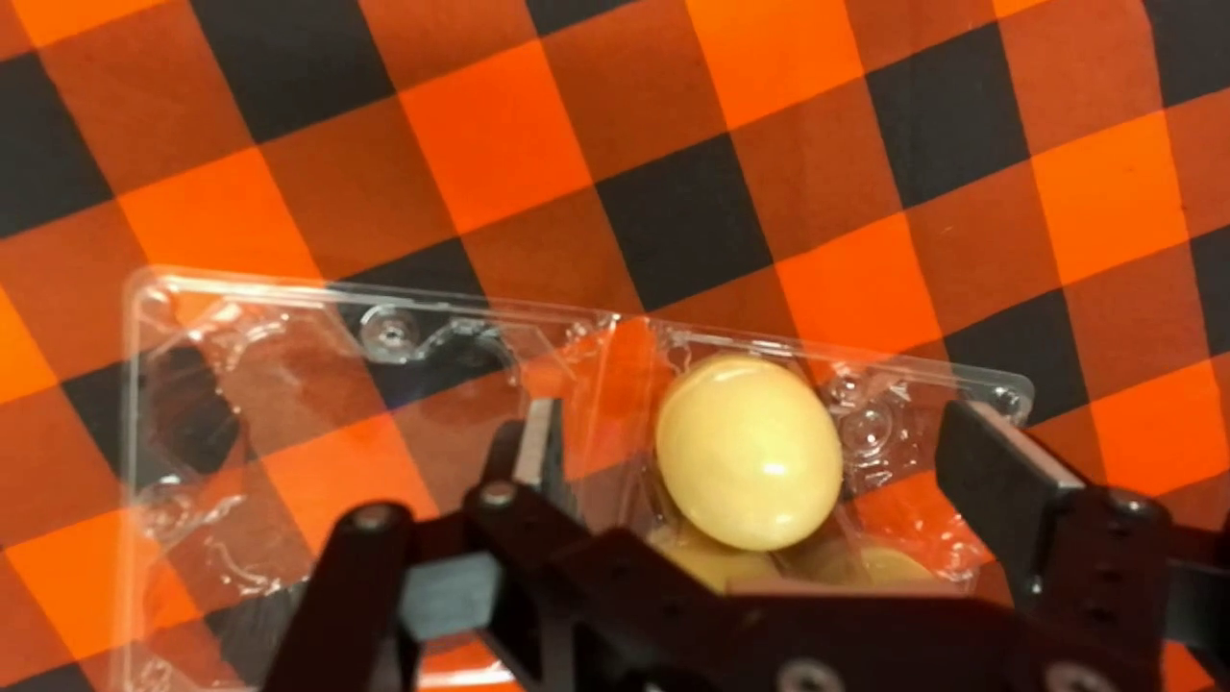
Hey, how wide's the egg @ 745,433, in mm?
around 43 millimetres

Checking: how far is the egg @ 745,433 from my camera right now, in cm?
around 16.1 centimetres

